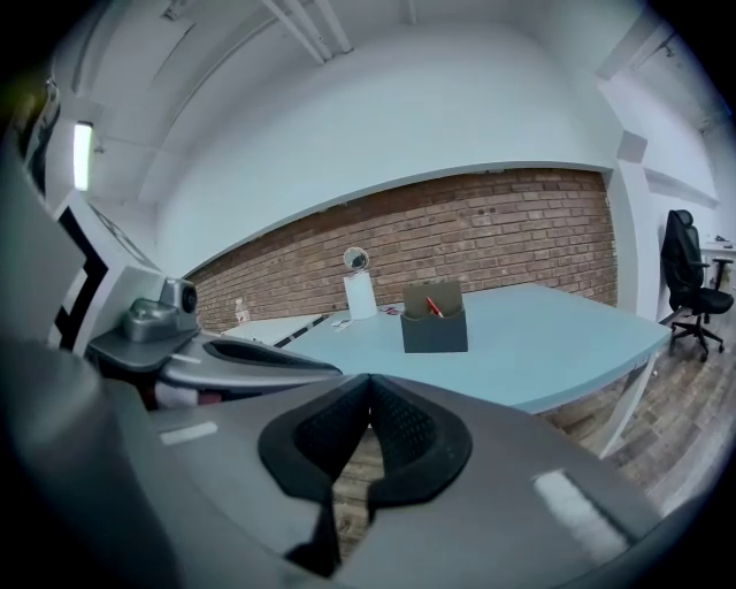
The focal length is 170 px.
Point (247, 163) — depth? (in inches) 38.7 in or so.
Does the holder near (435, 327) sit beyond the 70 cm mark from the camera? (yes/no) no
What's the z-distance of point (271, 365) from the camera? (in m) The camera is 0.092 m from point (271, 365).
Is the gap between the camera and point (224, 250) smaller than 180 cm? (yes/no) yes
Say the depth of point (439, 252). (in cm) The depth is 89.9 cm.
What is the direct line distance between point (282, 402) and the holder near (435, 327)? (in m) 0.381 m or so.
